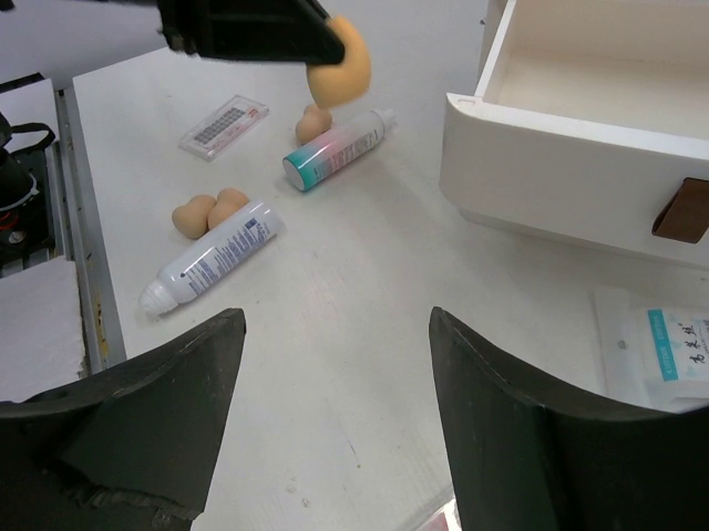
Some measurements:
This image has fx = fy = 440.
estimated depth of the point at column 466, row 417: 0.106 metres
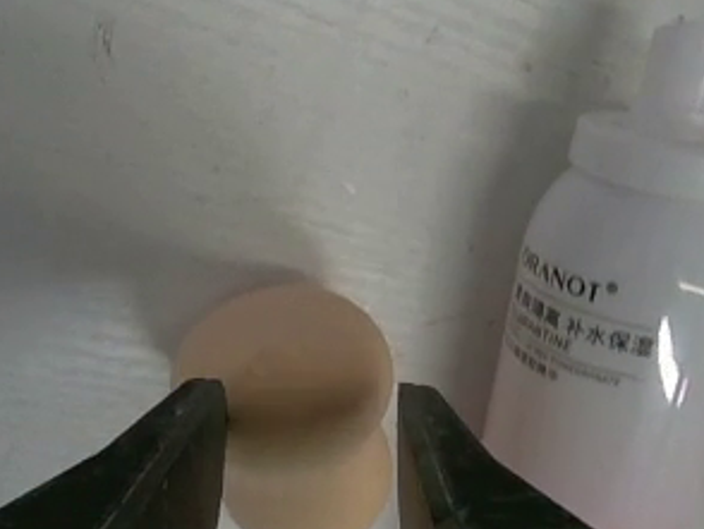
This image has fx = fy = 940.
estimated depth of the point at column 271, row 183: 0.173 metres
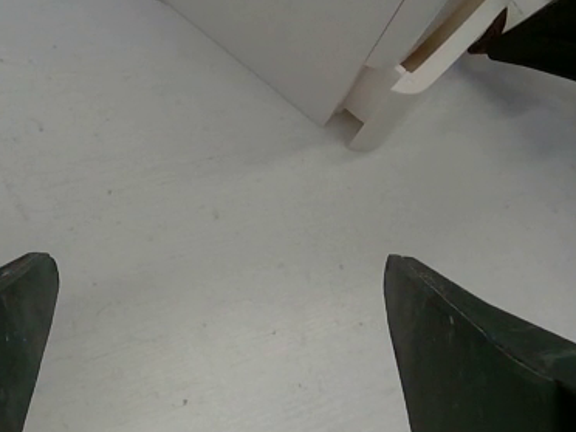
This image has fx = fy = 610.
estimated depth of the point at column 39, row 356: 0.137 metres
